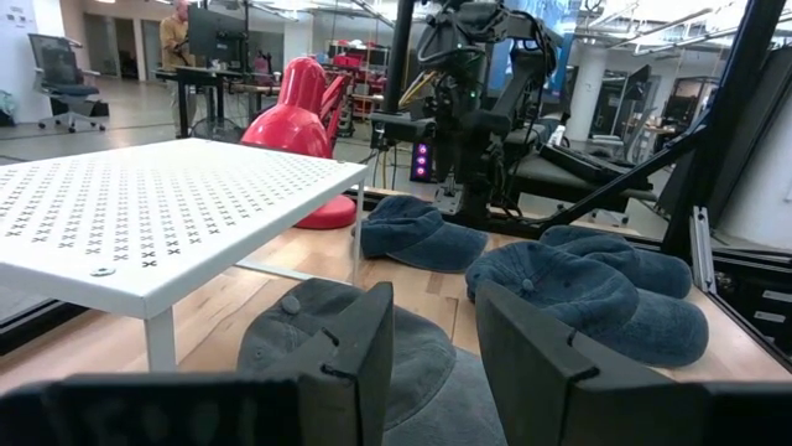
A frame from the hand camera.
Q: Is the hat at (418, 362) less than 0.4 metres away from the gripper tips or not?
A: yes
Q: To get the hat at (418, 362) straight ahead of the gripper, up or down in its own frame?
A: down
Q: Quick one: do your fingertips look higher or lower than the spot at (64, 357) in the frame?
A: higher
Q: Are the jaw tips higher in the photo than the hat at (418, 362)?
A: yes
